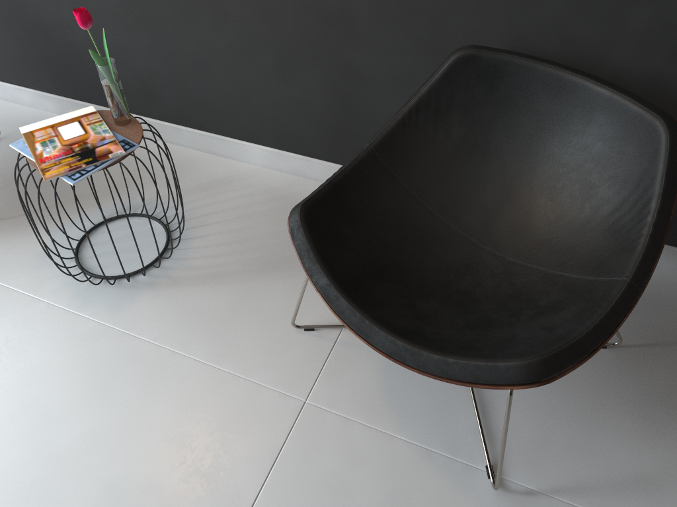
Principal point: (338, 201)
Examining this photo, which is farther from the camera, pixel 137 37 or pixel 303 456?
pixel 137 37

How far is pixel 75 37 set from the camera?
2.28 metres

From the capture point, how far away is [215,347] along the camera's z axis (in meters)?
1.67

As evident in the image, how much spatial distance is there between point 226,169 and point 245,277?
23.1 inches

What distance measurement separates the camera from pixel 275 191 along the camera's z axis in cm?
219

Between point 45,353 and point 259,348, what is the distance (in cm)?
61

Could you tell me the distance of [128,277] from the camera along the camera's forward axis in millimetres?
1859

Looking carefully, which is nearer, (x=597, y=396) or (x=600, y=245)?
(x=600, y=245)

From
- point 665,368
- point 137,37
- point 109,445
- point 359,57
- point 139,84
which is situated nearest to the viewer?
point 109,445

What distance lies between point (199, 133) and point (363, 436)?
4.47ft

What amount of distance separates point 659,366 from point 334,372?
89 cm

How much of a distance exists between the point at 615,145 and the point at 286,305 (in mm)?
1010

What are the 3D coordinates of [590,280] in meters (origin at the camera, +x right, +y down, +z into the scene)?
(0.56, 0.18, 1.31)

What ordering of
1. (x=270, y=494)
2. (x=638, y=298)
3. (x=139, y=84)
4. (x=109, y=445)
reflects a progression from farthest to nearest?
(x=139, y=84) → (x=109, y=445) → (x=270, y=494) → (x=638, y=298)

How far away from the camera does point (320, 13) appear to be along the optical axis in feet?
5.88

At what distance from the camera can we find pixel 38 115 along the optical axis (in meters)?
2.61

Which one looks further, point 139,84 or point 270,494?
point 139,84

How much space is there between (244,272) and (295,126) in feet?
1.87

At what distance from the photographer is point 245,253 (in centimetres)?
195

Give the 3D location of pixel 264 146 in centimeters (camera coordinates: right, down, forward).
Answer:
(-29, -21, 224)

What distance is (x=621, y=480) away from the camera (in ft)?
4.49

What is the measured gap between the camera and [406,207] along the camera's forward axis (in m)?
1.60

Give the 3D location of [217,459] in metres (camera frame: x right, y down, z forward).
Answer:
(-0.29, 0.63, 1.42)
